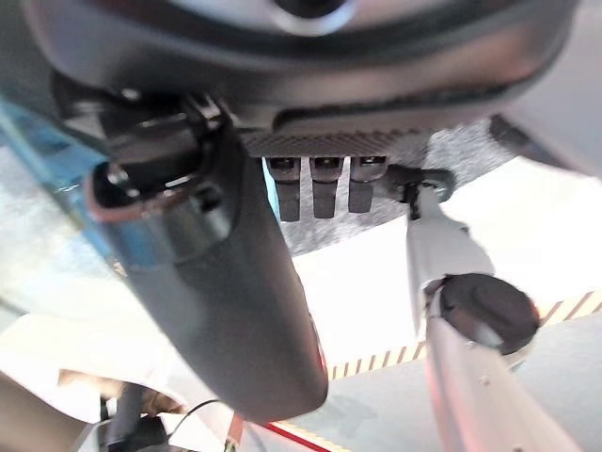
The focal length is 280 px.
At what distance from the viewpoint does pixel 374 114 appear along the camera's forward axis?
0.192ft

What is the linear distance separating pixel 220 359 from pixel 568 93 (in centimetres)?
19.1

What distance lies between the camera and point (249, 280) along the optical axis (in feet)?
0.249

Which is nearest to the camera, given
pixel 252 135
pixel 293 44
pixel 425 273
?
pixel 293 44

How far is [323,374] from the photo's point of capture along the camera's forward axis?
11.4 cm

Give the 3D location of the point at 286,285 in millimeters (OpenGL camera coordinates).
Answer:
(-5, -16, -86)

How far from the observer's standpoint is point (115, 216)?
5.8 cm

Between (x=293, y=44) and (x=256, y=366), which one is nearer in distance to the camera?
(x=293, y=44)

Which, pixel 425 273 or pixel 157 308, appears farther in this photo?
pixel 425 273

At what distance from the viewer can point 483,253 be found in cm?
38.2

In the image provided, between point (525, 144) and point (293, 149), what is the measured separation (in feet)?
0.566

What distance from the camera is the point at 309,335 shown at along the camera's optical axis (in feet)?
0.318

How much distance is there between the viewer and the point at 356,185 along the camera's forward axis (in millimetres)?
159

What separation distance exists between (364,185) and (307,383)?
10.3 centimetres

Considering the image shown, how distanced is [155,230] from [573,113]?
191 mm

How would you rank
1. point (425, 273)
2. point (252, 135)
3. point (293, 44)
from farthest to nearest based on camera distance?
point (425, 273) > point (252, 135) > point (293, 44)

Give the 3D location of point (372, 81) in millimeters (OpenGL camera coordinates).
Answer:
(13, 28, -52)

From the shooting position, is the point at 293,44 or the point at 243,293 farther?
the point at 243,293

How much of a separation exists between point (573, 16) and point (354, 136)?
45 millimetres

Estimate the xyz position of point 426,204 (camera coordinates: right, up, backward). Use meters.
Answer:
(0.248, 0.057, -0.564)

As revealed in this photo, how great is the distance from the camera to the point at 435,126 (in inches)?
2.43

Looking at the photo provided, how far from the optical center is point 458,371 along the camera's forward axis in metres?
0.262

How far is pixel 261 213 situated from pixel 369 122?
0.034 metres
